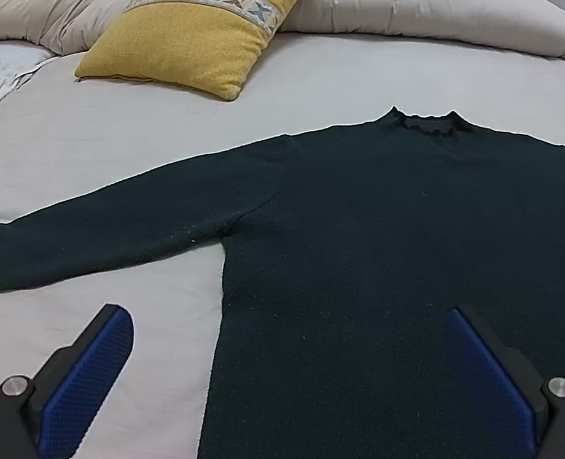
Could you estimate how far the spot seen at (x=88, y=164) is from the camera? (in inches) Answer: approx. 17.8 in
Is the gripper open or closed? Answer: It is open
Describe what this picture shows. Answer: A dark long-sleeved top is laid out on a pale fabric surface near a yellow cushion, with two blue-padded gripper fingers in the foreground.
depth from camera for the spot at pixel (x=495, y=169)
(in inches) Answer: approx. 15.0 in
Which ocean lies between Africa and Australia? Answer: The Indian Ocean lies between Africa and Australia.
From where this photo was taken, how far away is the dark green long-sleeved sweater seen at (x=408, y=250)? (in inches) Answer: approx. 12.4 in
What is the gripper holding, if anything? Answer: Nothing
